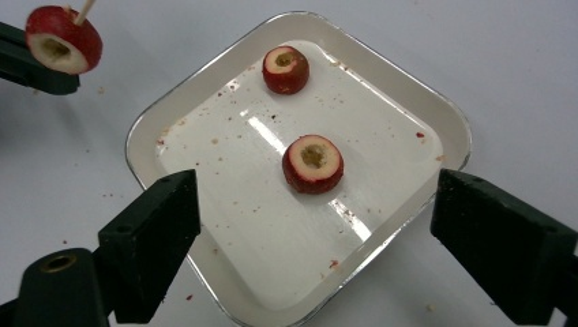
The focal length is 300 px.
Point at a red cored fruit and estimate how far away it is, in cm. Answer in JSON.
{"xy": [311, 162], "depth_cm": 14.8}
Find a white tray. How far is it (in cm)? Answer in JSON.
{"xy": [285, 243], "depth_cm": 15.2}
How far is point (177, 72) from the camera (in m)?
0.217
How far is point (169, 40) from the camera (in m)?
0.234
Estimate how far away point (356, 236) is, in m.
0.148
